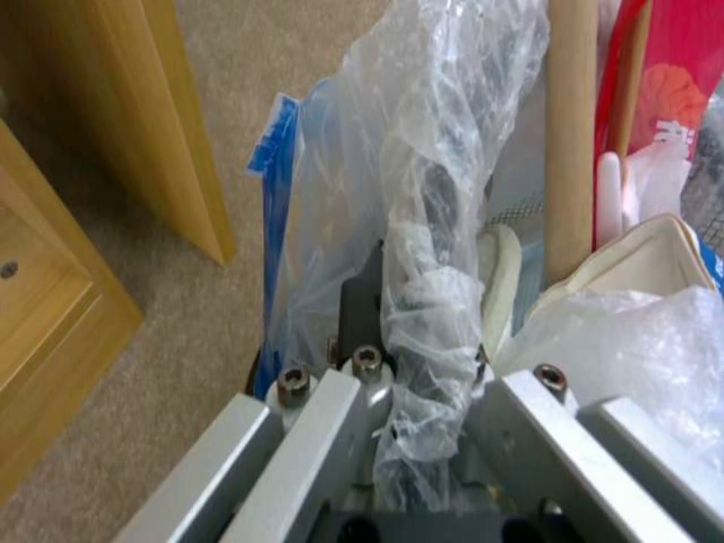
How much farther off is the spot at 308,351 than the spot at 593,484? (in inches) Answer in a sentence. It's 3.7 in deeper.
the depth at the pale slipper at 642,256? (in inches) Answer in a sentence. I'd say 5.2 in.
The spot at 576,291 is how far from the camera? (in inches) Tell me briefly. Roughly 5.3 in from the viewpoint.
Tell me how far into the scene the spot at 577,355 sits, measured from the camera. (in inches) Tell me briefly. Depth: 4.7 in.
